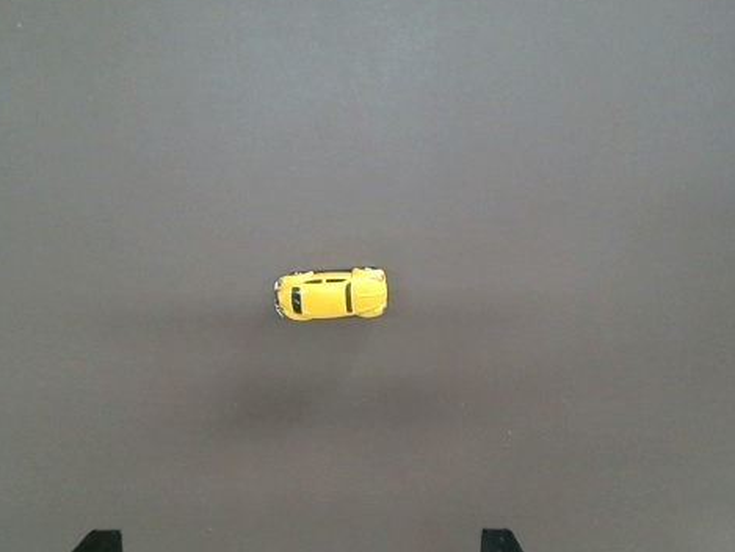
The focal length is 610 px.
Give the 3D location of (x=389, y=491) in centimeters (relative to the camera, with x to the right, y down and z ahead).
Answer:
(2.4, 23.5, 65.0)

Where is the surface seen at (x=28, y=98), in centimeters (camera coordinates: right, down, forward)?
(-31.6, -16.6, 56.0)

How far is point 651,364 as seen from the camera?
2.083ft

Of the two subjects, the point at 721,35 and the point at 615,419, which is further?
the point at 615,419

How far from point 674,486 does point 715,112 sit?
39.1 centimetres

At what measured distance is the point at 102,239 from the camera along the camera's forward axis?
1.927 feet

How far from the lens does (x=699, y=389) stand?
64.2 centimetres

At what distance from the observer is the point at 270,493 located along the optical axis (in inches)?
25.38

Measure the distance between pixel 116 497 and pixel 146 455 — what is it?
0.063m

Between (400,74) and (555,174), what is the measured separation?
176mm

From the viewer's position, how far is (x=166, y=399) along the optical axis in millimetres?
620

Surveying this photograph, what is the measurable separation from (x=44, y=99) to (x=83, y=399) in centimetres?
29.9

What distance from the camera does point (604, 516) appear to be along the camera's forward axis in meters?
0.666

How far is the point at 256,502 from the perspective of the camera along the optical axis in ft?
2.121

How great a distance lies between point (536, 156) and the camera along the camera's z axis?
23.26 inches

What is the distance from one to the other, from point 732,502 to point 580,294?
303mm

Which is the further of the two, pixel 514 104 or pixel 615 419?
pixel 615 419

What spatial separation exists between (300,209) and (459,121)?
172 mm

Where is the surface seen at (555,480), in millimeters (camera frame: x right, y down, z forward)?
(204, 223, 655)

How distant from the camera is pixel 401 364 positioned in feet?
2.049
